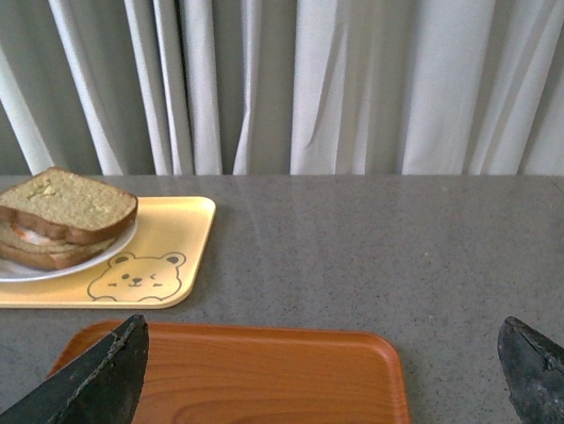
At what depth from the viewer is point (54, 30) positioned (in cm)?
62.9

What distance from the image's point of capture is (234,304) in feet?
1.471

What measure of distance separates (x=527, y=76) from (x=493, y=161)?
13.5cm

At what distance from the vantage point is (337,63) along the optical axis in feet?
1.917

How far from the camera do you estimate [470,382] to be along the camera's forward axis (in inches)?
13.99

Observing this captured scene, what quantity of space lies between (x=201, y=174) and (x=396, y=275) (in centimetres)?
38.2

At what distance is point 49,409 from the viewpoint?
0.067m

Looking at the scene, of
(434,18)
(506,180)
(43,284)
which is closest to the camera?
(43,284)

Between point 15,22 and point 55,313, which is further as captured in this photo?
point 15,22

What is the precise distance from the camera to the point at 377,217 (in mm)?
589

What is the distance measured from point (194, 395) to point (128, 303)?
0.478 ft

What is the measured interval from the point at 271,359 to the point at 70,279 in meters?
0.266

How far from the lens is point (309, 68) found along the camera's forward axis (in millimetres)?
596

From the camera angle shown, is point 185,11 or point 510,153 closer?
point 185,11

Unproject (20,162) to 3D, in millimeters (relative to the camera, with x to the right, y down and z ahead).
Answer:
(-458, -86, 749)

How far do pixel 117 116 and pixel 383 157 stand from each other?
433 mm

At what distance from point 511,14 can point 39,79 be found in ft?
2.246

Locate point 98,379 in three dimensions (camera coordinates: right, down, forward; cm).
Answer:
(-3.3, 3.0, 7.5)

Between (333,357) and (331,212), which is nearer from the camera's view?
(333,357)

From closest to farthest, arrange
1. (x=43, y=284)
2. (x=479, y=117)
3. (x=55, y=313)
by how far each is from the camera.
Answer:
(x=55, y=313) < (x=43, y=284) < (x=479, y=117)

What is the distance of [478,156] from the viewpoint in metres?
0.656

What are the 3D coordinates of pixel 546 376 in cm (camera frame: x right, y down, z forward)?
(5.2, 3.2, 8.0)

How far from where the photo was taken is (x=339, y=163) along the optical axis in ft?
2.253
